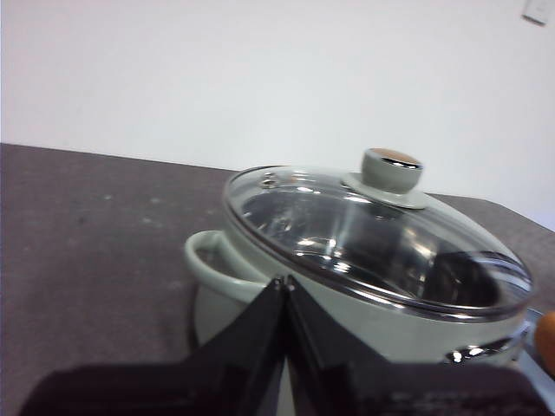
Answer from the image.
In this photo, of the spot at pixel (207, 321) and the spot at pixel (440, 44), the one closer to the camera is the spot at pixel (207, 321).
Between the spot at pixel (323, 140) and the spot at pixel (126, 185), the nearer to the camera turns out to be the spot at pixel (126, 185).
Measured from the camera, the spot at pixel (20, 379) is two hundred seventy-two millimetres away.
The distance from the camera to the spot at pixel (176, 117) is seven hundred fifty-two millimetres.
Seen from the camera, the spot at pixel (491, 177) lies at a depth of one thousand one hundred thirty-four millimetres.
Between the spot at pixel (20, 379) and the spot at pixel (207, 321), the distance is one hundred thirty-two millimetres.
